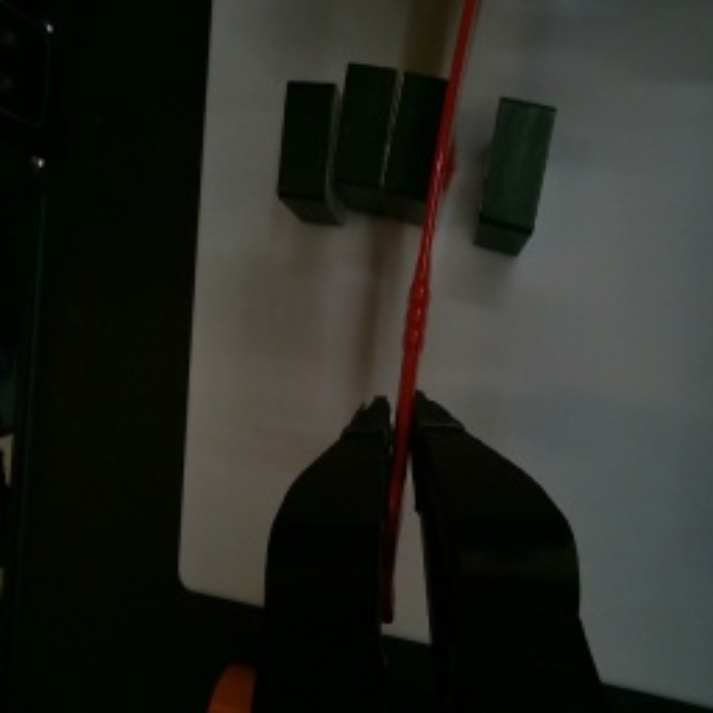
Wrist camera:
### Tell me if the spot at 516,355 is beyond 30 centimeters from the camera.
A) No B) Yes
A

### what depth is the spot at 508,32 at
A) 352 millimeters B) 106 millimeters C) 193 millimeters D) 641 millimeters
C

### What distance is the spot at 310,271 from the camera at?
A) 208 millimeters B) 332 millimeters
A

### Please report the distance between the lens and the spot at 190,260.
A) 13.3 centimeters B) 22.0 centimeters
B

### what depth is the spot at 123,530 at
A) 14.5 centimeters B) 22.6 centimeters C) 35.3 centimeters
B

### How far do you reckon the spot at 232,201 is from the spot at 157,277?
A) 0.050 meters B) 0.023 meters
A

